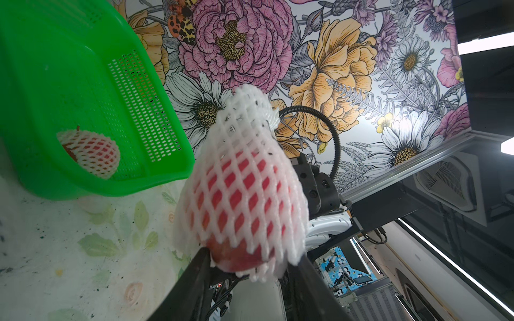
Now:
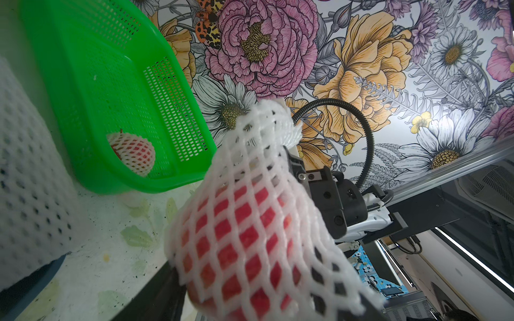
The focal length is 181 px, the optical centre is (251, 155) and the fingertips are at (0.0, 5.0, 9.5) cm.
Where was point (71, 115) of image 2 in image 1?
[12, 110]
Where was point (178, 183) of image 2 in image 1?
[149, 184]
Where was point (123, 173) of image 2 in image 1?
[79, 176]
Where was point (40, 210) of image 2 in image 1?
out of view
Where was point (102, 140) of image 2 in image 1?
[50, 137]
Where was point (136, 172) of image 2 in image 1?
[96, 174]
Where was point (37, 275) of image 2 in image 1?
out of view
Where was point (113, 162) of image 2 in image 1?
[65, 163]
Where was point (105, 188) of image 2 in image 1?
[58, 193]
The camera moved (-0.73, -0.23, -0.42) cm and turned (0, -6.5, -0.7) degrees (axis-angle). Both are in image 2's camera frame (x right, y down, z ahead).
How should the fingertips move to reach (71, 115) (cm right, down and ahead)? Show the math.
Same point in image 1: (12, 110)
Lens distortion: small
Corrected for the turn = (12, 110) rotated by (0, 6.5, 0.7) degrees = (62, 113)
Shift in x = 62 − 71 = -9 px, too small to triangulate
Depth ≈ 21.4 cm
Right of the camera ≈ -21.4 cm
Down from the camera ≈ -4.4 cm
From the fingertips = (right, down, depth) − fingertips = (-21.4, -4.4, 21.4) − (0.0, 5.0, 9.5) = (-21.4, -9.4, 11.9) cm
Would closing now pinch that exact spot? no
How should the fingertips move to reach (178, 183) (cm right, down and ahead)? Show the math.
Same point in image 1: (149, 184)
Lens distortion: small
Corrected for the turn = (149, 184) rotated by (0, 6.5, 0.7) degrees = (174, 181)
Shift in x = 174 − 178 = -4 px, too small to triangulate
Depth ≈ 24.6 cm
Right of the camera ≈ -9.9 cm
Down from the camera ≈ 3.6 cm
From the fingertips = (right, down, depth) − fingertips = (-9.9, 3.6, 24.6) − (0.0, 5.0, 9.5) = (-9.9, -1.4, 15.1) cm
Would closing now pinch that exact spot? no
